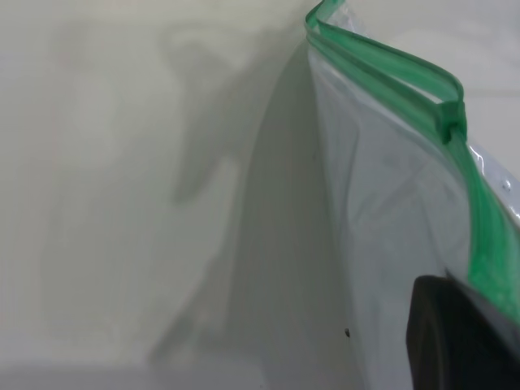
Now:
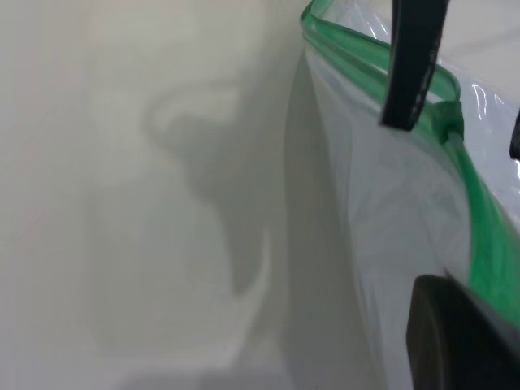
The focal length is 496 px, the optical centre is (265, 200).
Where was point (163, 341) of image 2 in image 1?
[124, 299]
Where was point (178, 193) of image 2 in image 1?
[174, 160]
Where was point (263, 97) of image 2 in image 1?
[278, 94]
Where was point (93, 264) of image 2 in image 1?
[72, 204]
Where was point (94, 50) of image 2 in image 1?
[126, 0]
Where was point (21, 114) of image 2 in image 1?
[36, 37]
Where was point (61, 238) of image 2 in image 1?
[45, 169]
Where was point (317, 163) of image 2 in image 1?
[313, 170]
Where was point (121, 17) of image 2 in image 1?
out of view
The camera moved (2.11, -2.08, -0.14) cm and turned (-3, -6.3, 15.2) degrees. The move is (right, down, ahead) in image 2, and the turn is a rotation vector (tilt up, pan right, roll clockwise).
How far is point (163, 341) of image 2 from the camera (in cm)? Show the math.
In image 1: (124, 299)
Lens distortion: small
Corrected for the turn = (124, 299) rotated by (3, 6.3, -15.2) degrees = (208, 296)
Shift in x = 208 - 163 = 45 px
Pixels from centre = 208 - 265 = -57 px
Depth = (focal length · move right - pixels from centre · move ahead) / shift = (496 · 2.11 - (-57) · (-0.14)) / 45 = (1046.56 - 7.98) / 45 = 1038.58 / 45 = 23.1 cm
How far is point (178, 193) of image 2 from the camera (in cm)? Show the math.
In image 1: (174, 160)
Lens distortion: small
Corrected for the turn = (174, 160) rotated by (3, 6.3, -15.2) degrees = (218, 153)
Shift in x = 218 - 178 = 40 px
Pixels from centre = 218 - 265 = -47 px
Depth = (focal length · move right - pixels from centre · move ahead) / shift = (496 · 2.11 - (-47) · (-0.14)) / 40 = (1046.56 - 6.58) / 40 = 1039.98 / 40 = 26.0 cm
